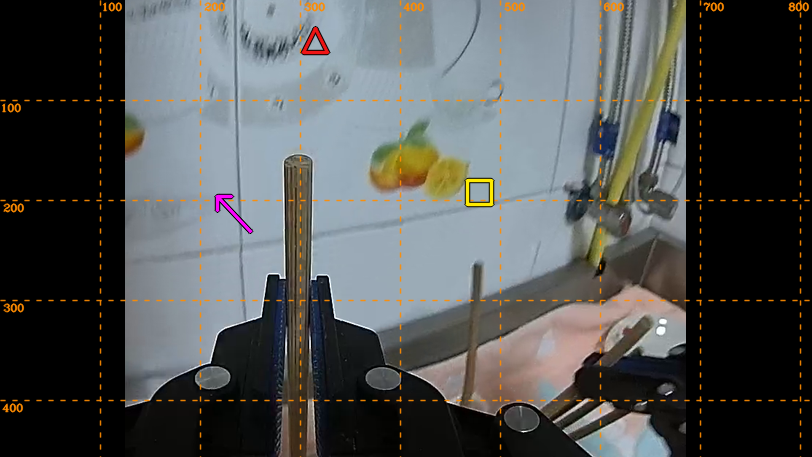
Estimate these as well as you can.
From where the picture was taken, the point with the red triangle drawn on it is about twenty-seven centimetres away.
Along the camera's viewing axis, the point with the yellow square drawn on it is forty-one centimetres out.
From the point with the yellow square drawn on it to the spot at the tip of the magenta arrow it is twenty-three centimetres.
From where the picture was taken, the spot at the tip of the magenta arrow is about twenty-eight centimetres away.
